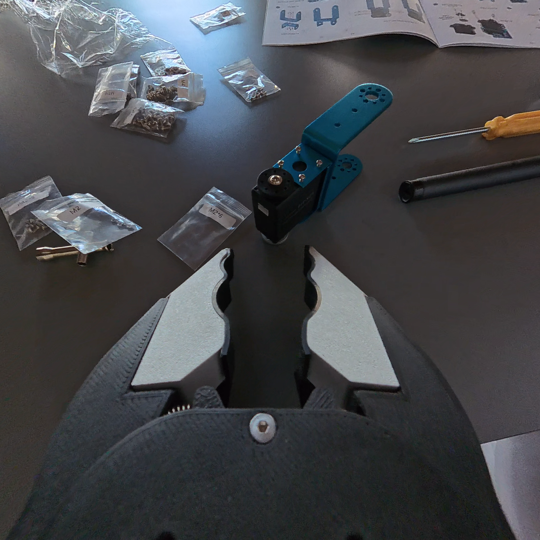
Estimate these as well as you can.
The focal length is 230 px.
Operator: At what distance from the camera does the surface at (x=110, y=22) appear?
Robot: Around 28 cm.
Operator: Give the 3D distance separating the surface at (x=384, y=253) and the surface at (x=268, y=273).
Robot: Somewhere around 8 cm.
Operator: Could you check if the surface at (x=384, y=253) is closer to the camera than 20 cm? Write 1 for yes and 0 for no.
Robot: 1
